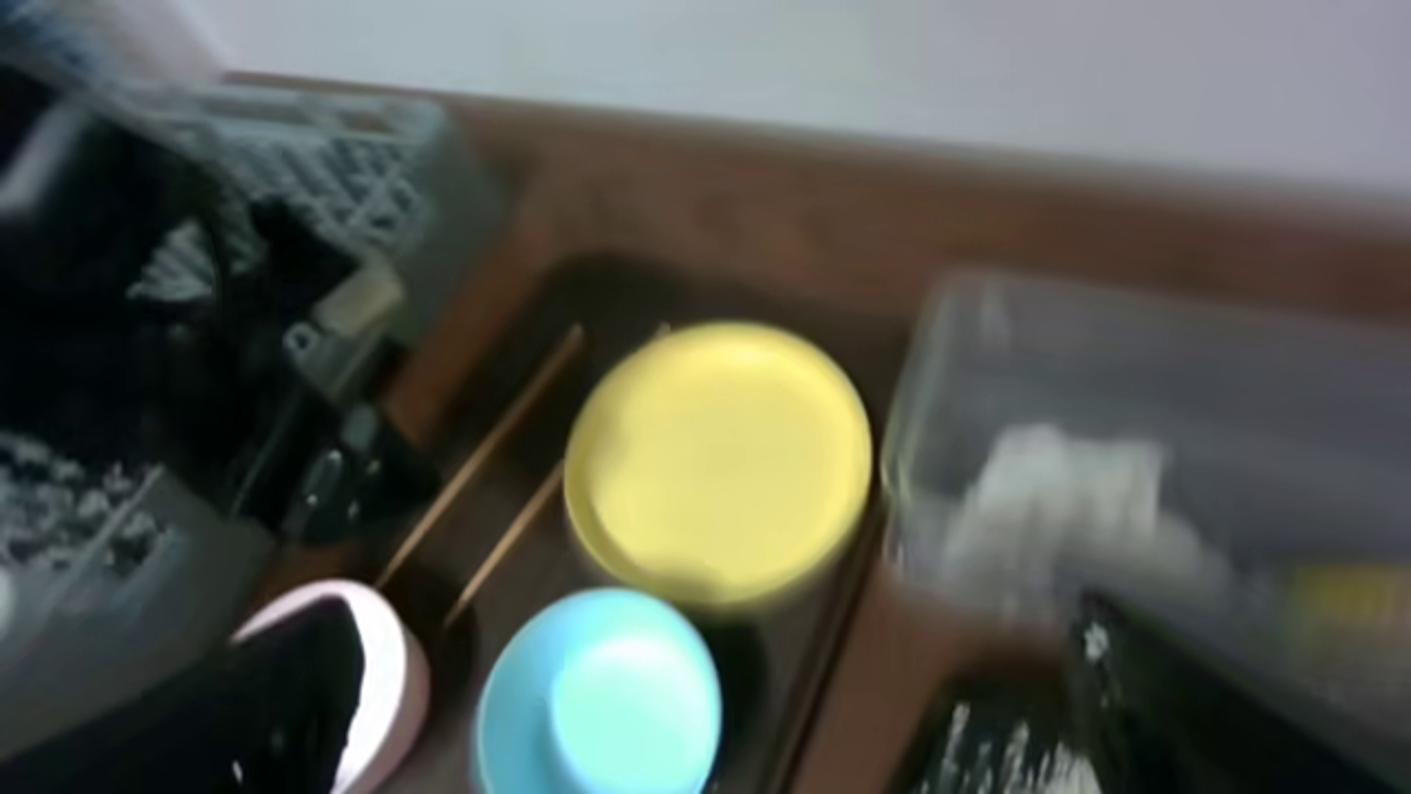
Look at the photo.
The real-world distance between the dark brown tray at <614, 296> and the blue bowl at <600, 698> is approximately 28.1 centimetres.
The yellow plate at <717, 475> is approximately 18.4 centimetres in width.
Comparing the blue bowl at <600, 698> and the dark brown tray at <614, 296>, the more distant object is the dark brown tray.
